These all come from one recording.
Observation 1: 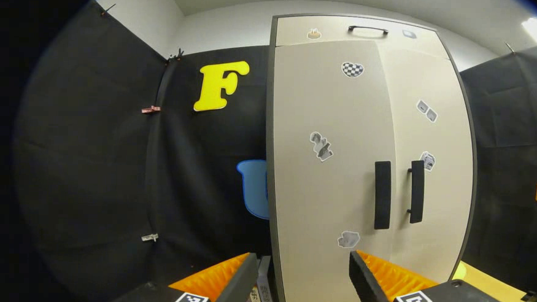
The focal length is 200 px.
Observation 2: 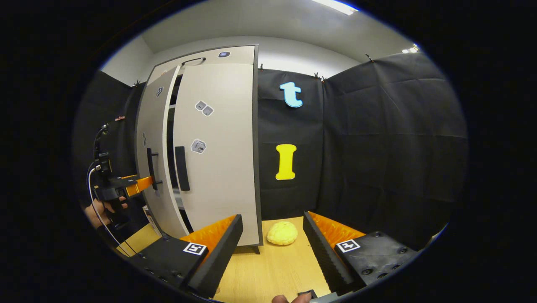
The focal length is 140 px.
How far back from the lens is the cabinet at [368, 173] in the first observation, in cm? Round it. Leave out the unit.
34

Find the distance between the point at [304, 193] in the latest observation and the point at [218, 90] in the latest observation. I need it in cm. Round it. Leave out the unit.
108

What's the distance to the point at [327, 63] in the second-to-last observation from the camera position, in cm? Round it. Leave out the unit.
40

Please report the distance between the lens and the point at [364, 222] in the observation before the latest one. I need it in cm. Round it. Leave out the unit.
33

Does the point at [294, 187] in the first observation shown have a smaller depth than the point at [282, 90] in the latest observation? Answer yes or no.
yes

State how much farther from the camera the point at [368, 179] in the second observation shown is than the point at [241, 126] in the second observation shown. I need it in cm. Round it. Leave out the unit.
28

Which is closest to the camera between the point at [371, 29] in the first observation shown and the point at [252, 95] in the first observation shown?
point at [371, 29] in the first observation shown

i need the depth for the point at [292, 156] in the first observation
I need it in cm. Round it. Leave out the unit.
40

